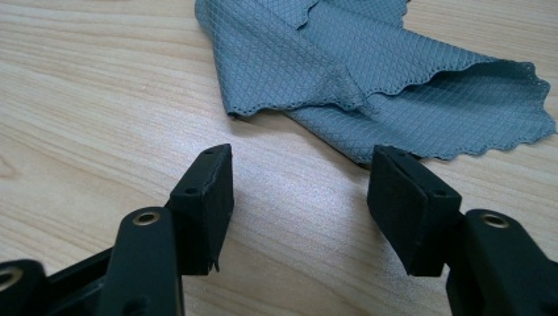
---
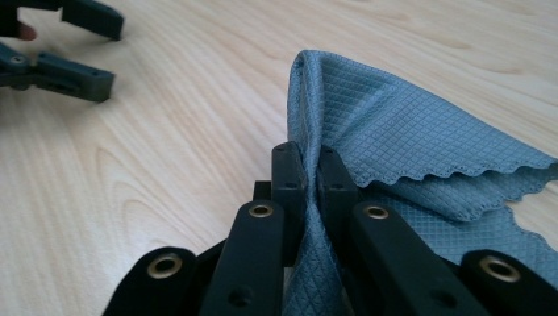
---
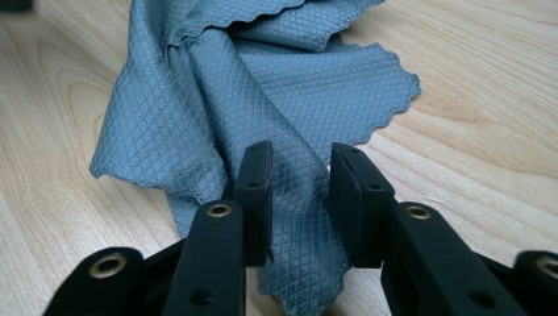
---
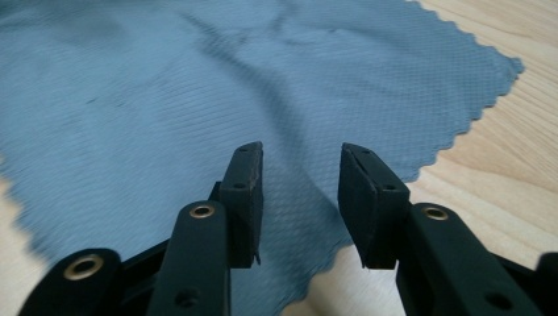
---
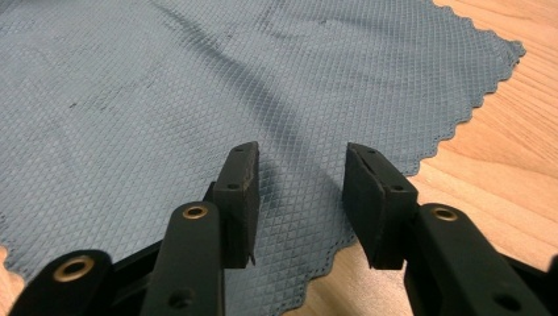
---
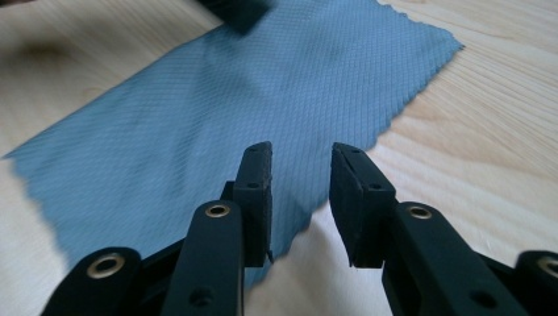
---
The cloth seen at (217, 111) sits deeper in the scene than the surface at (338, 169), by 5.9 cm.
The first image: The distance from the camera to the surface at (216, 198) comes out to 7.5 cm.
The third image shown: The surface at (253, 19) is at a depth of 13.5 cm.
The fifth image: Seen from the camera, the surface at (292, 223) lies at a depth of 9.3 cm.
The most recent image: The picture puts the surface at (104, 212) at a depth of 12.4 cm.
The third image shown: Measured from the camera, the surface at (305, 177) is 9.9 cm away.
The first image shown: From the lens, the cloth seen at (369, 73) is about 13.4 cm away.
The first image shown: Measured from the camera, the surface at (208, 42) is 15.2 cm away.
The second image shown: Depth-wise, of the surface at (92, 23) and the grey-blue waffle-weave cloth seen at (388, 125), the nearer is the grey-blue waffle-weave cloth seen at (388, 125).
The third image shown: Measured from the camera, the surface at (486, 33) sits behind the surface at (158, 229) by 5.8 cm.
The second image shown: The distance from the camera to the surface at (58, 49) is 23.6 cm.
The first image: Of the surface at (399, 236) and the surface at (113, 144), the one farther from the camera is the surface at (113, 144).
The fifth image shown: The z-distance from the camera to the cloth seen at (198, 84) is 13.9 cm.
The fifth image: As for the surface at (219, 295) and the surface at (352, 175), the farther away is the surface at (352, 175).
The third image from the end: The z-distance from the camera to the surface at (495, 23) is 18.2 cm.
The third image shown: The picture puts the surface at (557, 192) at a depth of 11.1 cm.
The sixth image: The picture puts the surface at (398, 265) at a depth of 6.9 cm.
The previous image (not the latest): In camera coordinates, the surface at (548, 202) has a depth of 11.0 cm.
